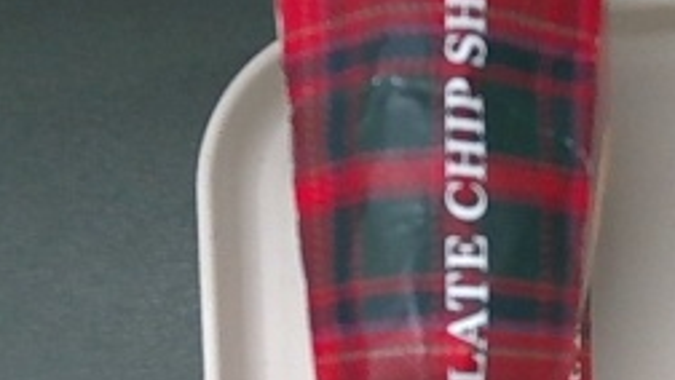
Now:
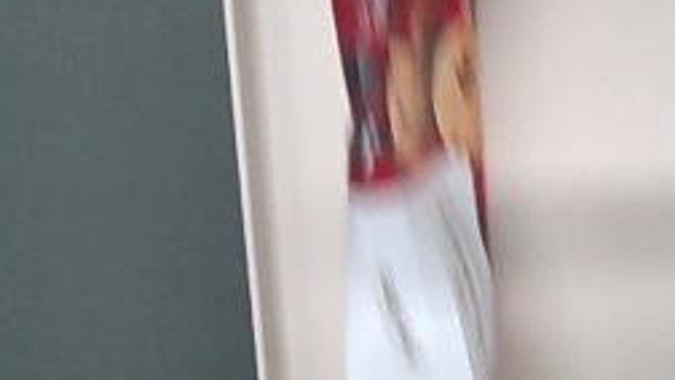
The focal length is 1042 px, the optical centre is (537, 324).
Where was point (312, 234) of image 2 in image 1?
out of view
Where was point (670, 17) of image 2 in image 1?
out of view
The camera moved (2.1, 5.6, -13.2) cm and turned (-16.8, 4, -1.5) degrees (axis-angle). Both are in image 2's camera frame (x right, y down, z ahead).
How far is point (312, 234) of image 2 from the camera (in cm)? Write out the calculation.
Same point in image 1: out of view, so can't triangulate
Depth by eye ~ 36.0 cm
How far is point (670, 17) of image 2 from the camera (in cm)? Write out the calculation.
Same point in image 1: out of view, so can't triangulate
Depth by eye ~ 34.8 cm
